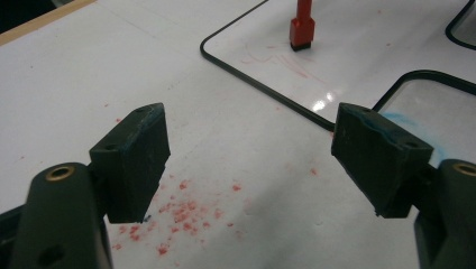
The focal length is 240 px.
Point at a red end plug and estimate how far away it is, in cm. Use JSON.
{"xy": [301, 31], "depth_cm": 19.1}
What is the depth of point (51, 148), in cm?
17.9
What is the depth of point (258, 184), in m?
0.140
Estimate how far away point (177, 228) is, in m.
0.132
